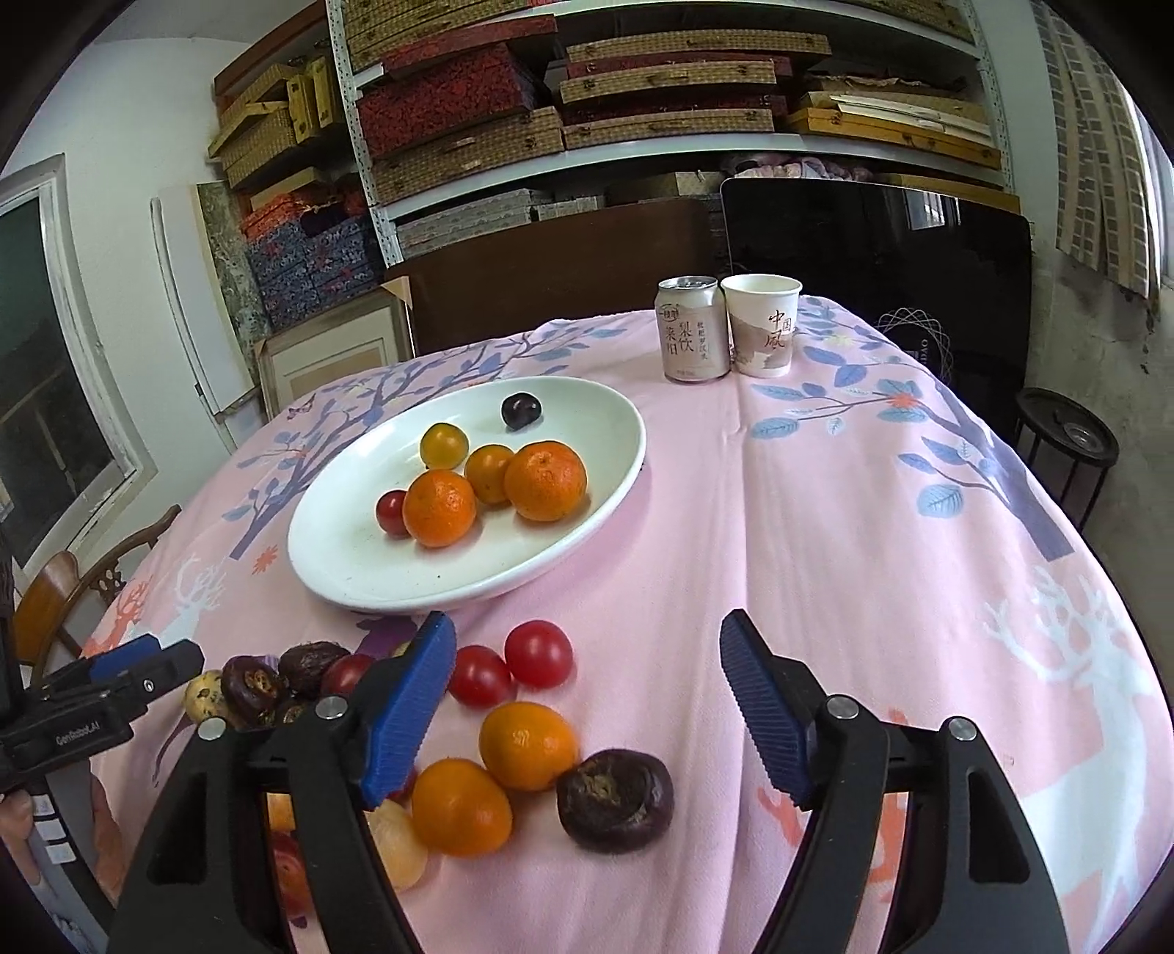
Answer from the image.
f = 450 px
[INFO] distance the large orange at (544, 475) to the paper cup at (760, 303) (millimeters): 237
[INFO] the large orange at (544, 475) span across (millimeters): 45
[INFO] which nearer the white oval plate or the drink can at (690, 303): white oval plate
